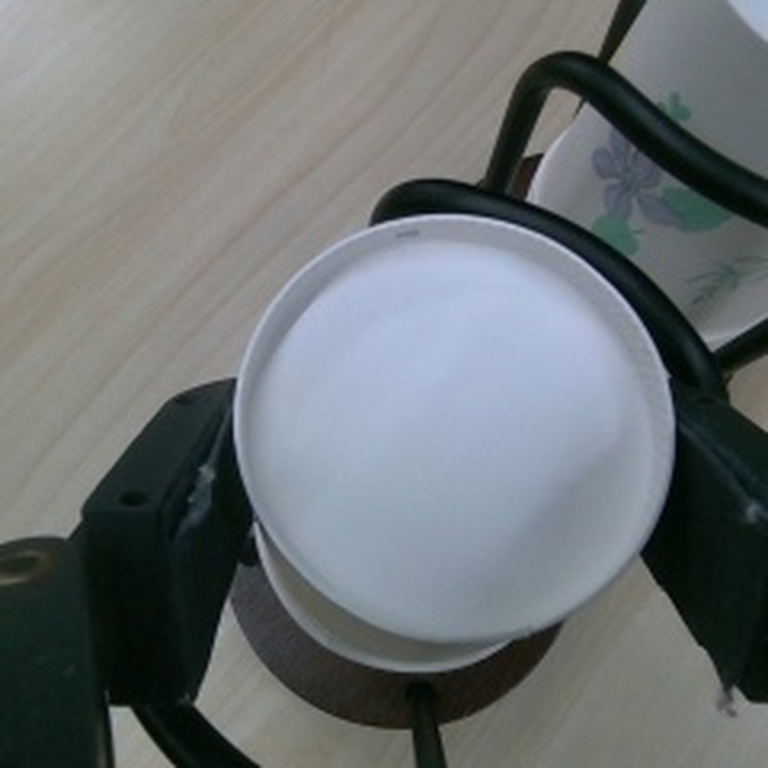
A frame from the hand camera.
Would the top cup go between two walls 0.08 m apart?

yes

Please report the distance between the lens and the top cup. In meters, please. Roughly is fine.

Somewhere near 0.08 m.

